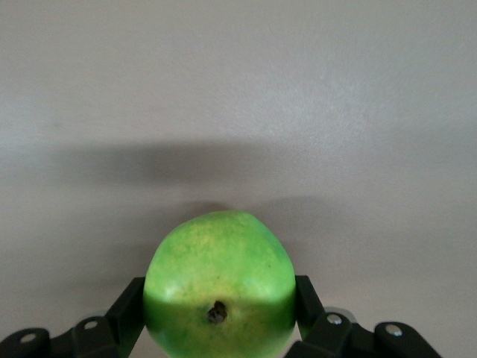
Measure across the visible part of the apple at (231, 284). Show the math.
Physical size ~ 7.0 cm
Opposite edges: (144, 284), (294, 284)
Size in the image = 294 - 144 = 150 px
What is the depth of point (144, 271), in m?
0.223
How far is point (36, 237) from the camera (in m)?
0.221
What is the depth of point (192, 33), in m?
0.196
